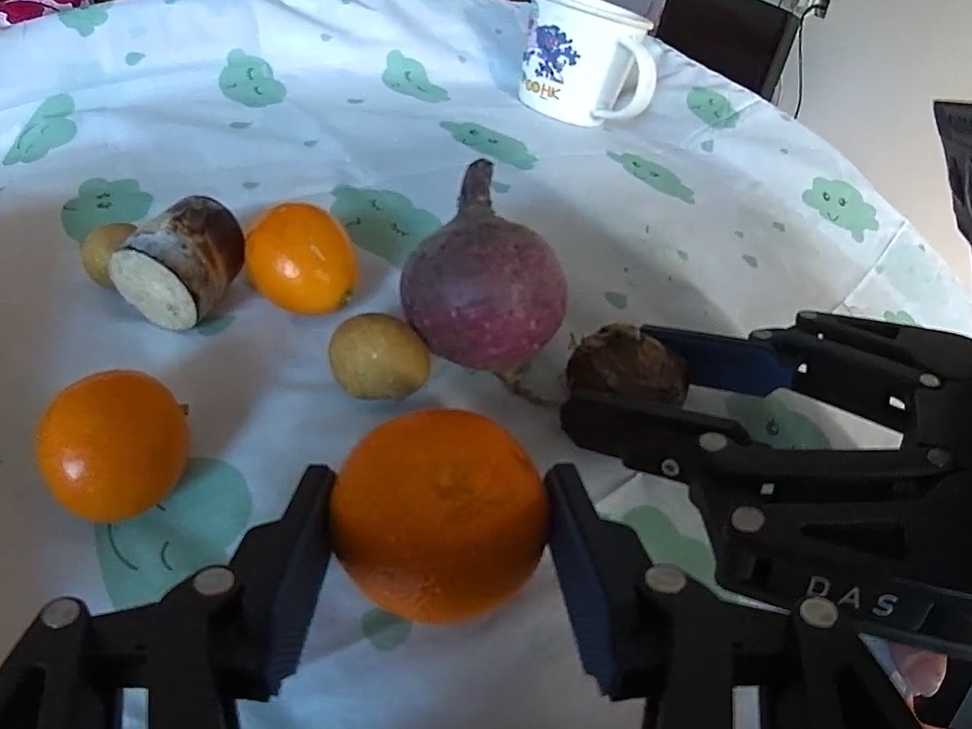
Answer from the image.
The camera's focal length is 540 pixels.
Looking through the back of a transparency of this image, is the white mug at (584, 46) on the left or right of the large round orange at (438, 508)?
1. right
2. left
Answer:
2. left
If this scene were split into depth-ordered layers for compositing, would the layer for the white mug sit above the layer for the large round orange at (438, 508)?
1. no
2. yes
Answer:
1. no
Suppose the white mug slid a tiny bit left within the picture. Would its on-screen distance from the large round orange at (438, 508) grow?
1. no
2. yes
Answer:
1. no
